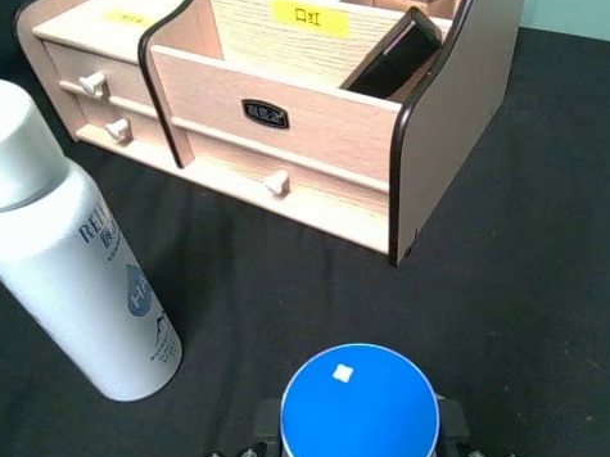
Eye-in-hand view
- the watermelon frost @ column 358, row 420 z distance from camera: 5.5 in
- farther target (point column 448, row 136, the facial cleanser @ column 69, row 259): point column 448, row 136
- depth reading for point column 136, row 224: 13.0 in
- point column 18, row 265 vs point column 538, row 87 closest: point column 18, row 265
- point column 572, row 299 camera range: 9.9 in
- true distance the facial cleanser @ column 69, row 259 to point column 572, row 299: 9.1 in
